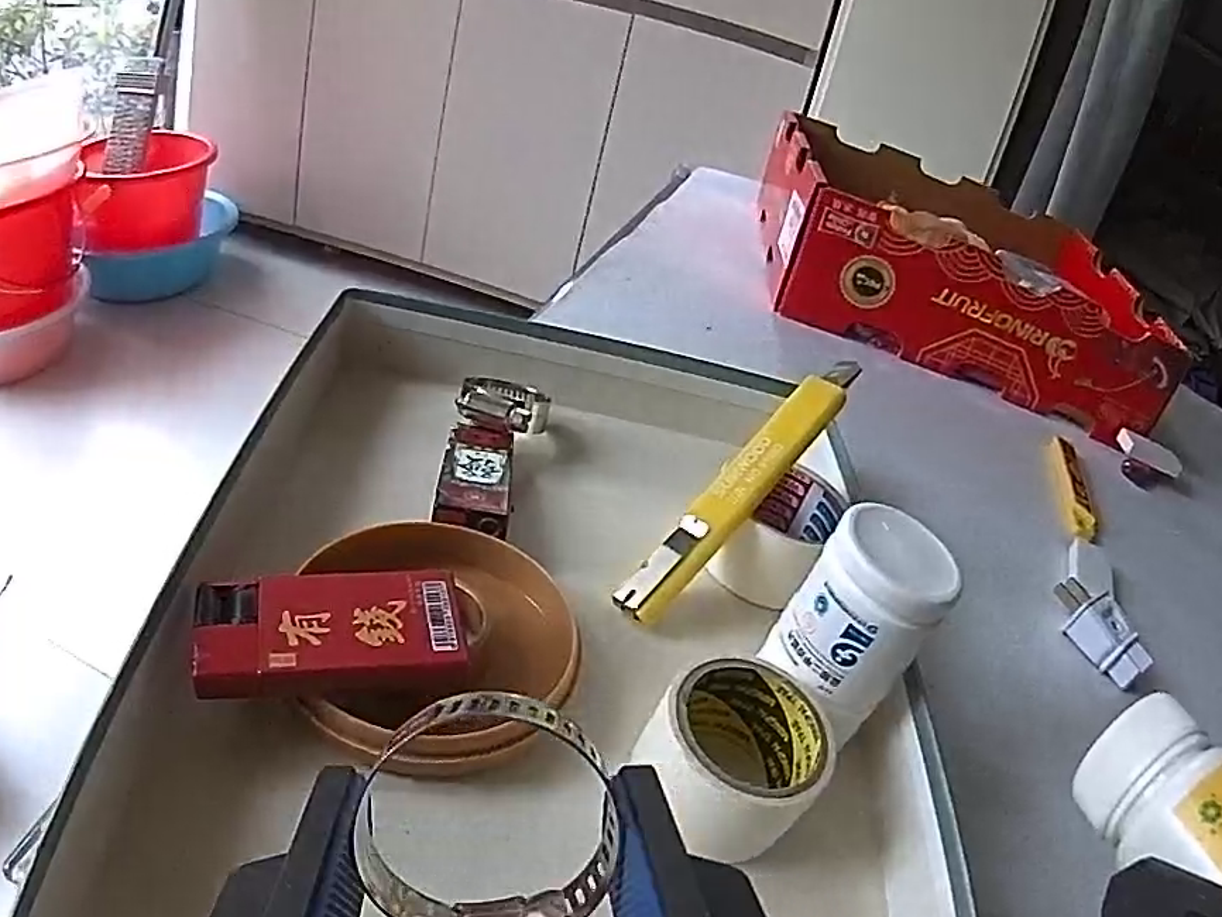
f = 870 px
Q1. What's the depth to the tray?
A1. 19.9 centimeters

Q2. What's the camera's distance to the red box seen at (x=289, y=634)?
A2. 20.8 centimeters

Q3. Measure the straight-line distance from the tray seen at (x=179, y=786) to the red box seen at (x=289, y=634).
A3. 4.7 centimeters

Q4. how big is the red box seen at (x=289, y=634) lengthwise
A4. 6.8 centimeters

